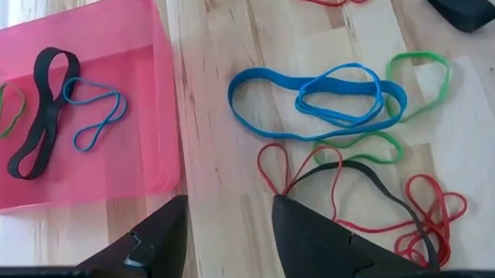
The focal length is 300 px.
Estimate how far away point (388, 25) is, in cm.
27.4
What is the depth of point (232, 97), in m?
0.29
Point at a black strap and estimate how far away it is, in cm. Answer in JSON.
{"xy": [44, 128], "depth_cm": 33.0}
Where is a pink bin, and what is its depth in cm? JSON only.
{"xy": [110, 30], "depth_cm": 30.4}
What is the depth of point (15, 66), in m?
0.35
